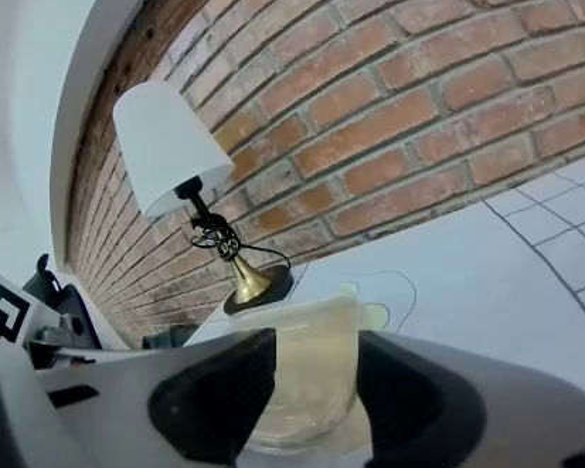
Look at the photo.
Input: Estimate the distance from the camera to pixel [351, 264]. (in cm)
Output: 31.2
Input: Which one is more in the foreground, pixel [299, 91] or pixel [208, 98]?
Output: pixel [299, 91]
Input: Of pixel [138, 301] and pixel [197, 43], is the latter farther from the camera?
Output: No
Input: closer to camera: pixel [302, 204] or pixel [468, 314]?
Output: pixel [468, 314]
Input: Distance of pixel [197, 43] relative to pixel [208, 98] in cm?
Output: 12.0
Input: Estimate, in the real 3D scene, the distance from pixel [351, 264] to pixel [138, 301]. (in cm)
Output: 117.1
